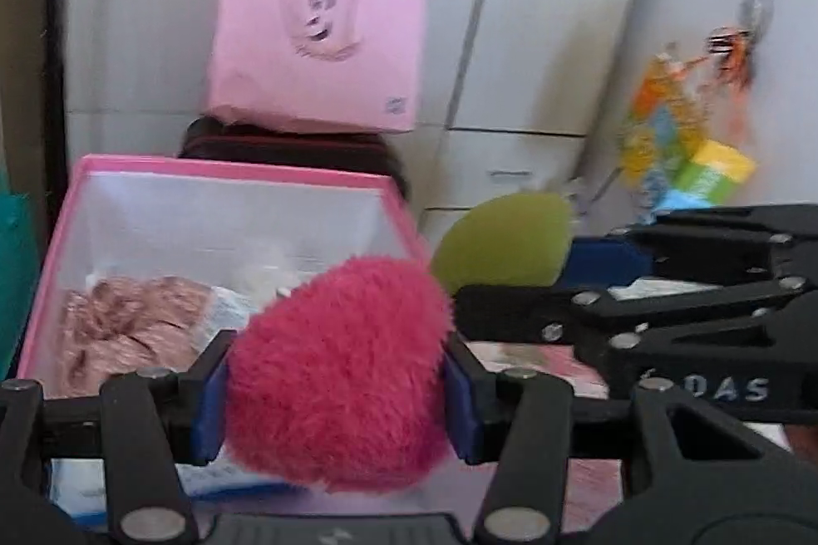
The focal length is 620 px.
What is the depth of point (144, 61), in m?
0.98
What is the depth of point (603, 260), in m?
0.20
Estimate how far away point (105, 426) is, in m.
0.08
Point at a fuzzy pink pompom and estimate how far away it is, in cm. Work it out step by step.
Location: (335, 401)
Endpoints: (230, 369), (440, 376)
Apparent size = √((440 - 230)² + (376 - 369)²) = 210 px
Real size ≈ 4.4 cm
Depth = focal length × real size / apparent size = 620 × 4.4 / 210 = 13.0 cm
